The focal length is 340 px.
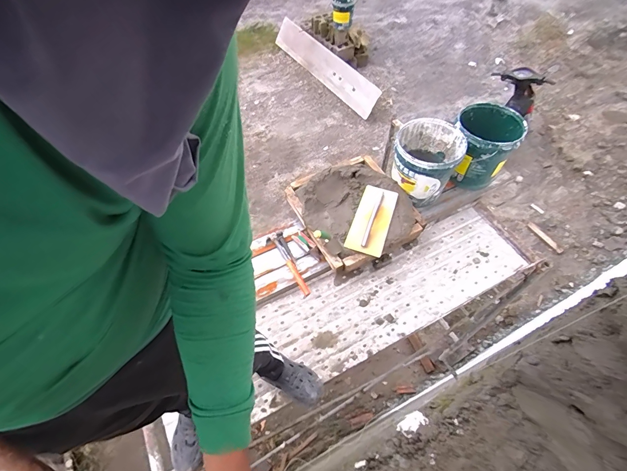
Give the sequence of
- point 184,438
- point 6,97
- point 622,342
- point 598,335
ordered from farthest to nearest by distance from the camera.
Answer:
1. point 184,438
2. point 598,335
3. point 622,342
4. point 6,97

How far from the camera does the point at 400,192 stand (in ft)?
5.113

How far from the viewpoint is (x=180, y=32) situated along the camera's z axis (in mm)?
135

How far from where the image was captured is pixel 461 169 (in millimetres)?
1658

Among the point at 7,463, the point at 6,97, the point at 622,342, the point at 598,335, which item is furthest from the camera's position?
the point at 7,463

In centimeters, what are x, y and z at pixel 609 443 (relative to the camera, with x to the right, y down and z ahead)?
(33.9, 23.7, 38.6)

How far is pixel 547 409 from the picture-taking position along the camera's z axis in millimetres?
458

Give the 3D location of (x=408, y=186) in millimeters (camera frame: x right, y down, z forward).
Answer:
(448, -230, 1598)

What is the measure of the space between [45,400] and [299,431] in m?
2.497

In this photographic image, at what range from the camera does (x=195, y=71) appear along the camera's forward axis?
148mm

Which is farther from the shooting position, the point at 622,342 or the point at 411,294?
the point at 411,294

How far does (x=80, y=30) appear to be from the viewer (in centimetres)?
11.6

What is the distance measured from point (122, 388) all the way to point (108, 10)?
1.706ft

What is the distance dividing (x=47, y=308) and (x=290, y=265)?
1.254m

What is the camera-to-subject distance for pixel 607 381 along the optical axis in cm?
35.8

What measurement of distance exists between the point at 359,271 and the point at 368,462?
3.620 feet

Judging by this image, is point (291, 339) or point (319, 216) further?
point (319, 216)

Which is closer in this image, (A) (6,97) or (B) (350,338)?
(A) (6,97)

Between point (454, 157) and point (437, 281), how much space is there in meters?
0.578

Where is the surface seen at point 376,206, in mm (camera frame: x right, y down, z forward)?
(285, -131, 1526)

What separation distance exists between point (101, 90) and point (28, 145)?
55 mm

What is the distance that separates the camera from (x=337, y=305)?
146.1 cm

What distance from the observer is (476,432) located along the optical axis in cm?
48.0
